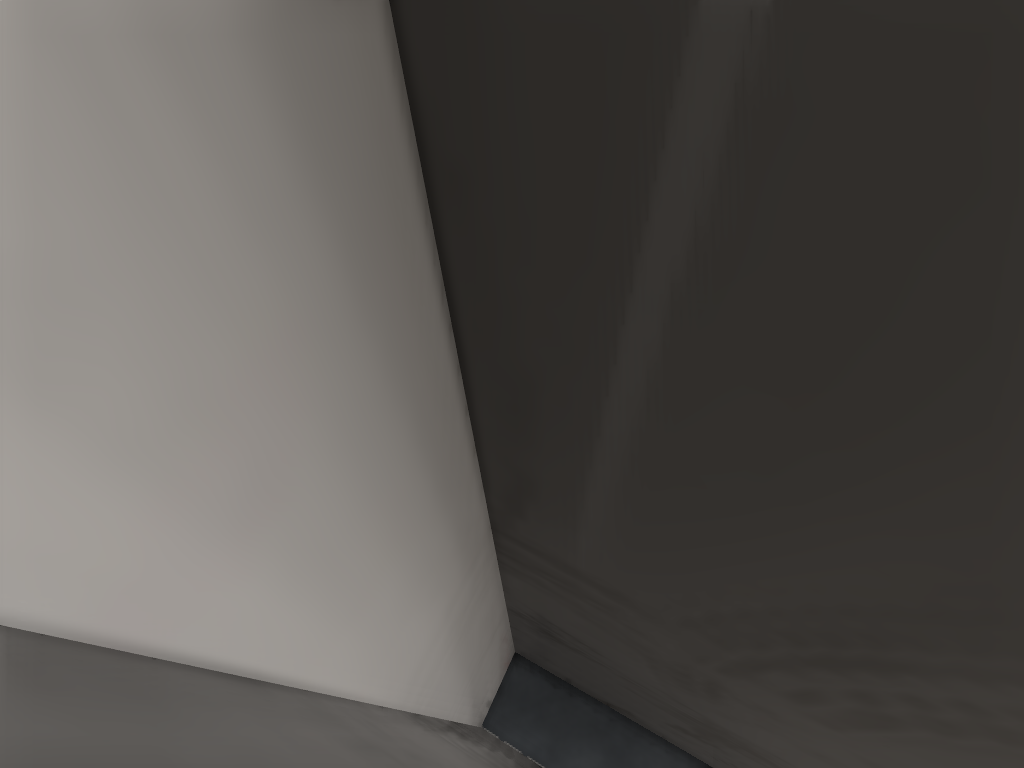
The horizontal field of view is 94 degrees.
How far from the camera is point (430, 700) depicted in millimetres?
486

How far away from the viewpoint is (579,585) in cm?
45.7

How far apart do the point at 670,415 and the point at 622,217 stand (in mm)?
93

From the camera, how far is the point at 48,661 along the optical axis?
3.76 inches

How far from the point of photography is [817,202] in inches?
4.59

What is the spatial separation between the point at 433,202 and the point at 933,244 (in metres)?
0.147

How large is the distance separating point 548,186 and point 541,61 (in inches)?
1.34

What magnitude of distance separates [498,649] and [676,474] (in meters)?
0.727

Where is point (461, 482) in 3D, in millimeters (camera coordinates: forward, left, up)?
(328, 35, -67)

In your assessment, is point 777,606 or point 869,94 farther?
point 777,606

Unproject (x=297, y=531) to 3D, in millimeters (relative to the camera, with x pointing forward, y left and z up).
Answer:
(179, 80, -55)

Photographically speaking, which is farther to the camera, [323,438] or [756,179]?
[323,438]

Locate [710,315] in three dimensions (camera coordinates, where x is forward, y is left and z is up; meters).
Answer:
(0.156, -0.065, 0.022)

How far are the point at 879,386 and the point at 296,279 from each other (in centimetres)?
17.6

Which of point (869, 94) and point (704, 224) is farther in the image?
point (704, 224)

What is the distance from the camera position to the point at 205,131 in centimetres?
10.0

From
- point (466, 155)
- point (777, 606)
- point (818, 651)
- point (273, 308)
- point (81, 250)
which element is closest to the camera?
point (81, 250)

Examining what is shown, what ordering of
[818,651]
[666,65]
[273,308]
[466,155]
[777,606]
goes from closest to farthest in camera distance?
[666,65], [273,308], [466,155], [777,606], [818,651]

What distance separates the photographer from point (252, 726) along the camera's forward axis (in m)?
0.133

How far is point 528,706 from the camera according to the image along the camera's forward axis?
104.4cm

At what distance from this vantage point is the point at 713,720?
0.627 m

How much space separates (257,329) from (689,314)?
132 mm

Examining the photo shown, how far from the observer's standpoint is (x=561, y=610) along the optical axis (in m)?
0.571
